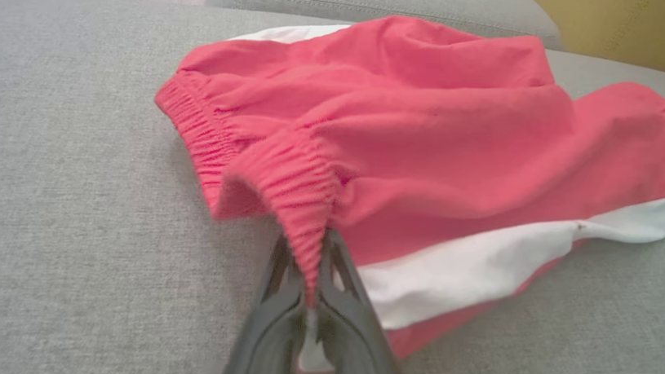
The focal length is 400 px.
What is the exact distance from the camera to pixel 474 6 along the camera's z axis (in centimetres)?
60.2

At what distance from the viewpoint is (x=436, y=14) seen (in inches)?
22.66

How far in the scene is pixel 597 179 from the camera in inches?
8.12

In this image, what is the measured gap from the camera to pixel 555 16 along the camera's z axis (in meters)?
0.699

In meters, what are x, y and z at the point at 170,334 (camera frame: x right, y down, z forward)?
(-0.059, 0.053, 0.142)

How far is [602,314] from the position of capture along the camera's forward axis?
191mm

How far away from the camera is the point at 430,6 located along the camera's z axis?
57.5 cm

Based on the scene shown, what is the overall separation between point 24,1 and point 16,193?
0.235m

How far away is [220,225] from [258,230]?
0.055 ft

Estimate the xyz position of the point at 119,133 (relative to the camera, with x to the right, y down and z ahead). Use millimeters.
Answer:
(-112, -28, 201)

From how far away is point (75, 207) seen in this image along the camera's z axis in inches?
6.52

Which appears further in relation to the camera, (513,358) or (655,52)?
(655,52)

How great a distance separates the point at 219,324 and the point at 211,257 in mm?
29

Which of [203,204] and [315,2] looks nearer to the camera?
[203,204]

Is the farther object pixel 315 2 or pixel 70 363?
pixel 315 2

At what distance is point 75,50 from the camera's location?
0.252 meters

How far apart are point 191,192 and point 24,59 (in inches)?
6.44

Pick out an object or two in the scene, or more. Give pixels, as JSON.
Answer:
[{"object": "waistband", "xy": [296, 197]}]
